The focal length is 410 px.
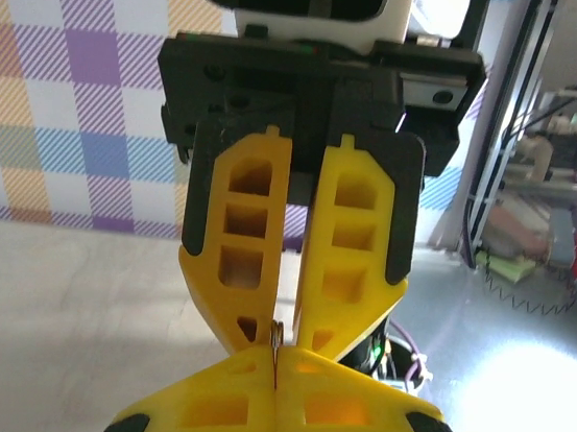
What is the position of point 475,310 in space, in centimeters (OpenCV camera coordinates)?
(29.1, 14.7, 64.7)

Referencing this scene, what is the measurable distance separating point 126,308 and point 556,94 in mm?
722

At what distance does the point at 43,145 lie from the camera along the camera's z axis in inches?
29.84

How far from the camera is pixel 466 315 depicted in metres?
0.636

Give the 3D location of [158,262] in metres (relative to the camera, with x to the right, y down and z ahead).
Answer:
(-0.220, 0.078, 0.682)

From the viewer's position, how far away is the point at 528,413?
0.491 meters

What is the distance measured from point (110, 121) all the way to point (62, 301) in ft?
1.097

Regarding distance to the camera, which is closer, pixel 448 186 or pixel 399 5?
pixel 399 5

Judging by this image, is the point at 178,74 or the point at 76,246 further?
the point at 76,246

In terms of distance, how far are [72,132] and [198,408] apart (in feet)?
2.621

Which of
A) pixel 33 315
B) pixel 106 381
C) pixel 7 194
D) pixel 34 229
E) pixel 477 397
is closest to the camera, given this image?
pixel 106 381

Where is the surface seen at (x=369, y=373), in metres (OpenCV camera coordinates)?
(0.100, 0.194, 0.510)

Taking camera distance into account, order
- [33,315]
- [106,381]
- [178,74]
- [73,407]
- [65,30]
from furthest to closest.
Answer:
1. [65,30]
2. [33,315]
3. [106,381]
4. [73,407]
5. [178,74]

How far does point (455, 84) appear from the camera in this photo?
4.98 inches

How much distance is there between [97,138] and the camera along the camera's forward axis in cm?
74.7

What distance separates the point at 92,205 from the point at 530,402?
2.614 feet

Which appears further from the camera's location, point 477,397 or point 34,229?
point 34,229

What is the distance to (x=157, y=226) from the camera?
829mm

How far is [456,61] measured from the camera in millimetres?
125

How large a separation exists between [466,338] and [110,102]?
697mm

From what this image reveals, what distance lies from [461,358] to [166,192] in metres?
0.578

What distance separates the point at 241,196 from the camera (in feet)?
0.342

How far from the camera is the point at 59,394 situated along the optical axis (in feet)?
1.458
